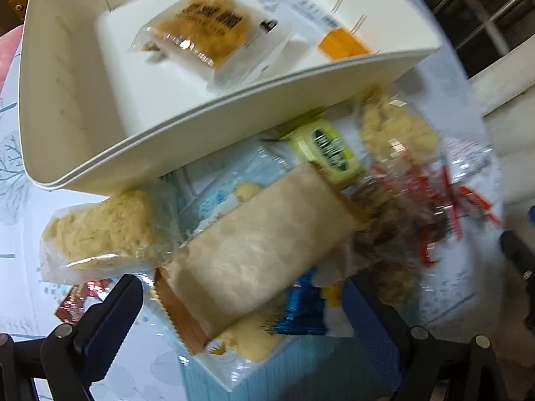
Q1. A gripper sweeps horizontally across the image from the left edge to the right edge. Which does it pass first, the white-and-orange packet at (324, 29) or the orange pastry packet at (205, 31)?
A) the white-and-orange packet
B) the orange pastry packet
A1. B)

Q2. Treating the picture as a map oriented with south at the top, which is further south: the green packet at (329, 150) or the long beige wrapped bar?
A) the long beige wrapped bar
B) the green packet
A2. B)

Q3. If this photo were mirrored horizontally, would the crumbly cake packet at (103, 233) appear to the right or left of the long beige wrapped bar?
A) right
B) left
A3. A)

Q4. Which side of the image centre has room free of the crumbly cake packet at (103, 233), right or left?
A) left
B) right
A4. B)

